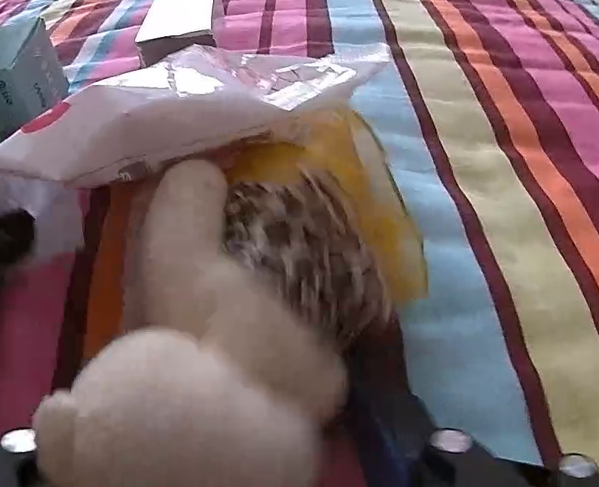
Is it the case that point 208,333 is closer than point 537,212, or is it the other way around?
point 208,333

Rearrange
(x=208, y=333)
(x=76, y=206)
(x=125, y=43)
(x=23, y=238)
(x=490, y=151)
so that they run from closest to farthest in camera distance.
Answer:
(x=208, y=333)
(x=23, y=238)
(x=76, y=206)
(x=490, y=151)
(x=125, y=43)

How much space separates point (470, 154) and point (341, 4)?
6.53 inches

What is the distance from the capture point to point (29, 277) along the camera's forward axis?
0.458 ft

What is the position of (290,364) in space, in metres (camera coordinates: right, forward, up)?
(-0.001, 0.086, -0.024)

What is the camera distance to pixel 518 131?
194mm

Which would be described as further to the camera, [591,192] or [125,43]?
[125,43]

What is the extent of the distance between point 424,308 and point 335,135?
58mm

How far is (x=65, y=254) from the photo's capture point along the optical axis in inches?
5.78

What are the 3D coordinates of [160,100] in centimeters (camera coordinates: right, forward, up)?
(-3.4, 10.5, 3.6)

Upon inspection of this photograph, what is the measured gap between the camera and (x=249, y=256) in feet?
0.310

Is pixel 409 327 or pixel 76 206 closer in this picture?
pixel 409 327

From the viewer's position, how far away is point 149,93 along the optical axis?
0.107 metres

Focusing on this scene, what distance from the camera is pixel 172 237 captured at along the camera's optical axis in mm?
96

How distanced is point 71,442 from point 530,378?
0.392ft

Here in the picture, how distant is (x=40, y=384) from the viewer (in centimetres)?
11.5

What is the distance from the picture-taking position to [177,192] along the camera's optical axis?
0.103m

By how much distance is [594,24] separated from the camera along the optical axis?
0.303 meters

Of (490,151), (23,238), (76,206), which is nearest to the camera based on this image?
(23,238)

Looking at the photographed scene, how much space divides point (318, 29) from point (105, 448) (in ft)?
0.833

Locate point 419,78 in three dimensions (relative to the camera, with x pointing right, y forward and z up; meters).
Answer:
(0.064, 0.218, 0.084)

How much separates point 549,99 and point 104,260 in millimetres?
235

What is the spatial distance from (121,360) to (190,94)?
0.228ft
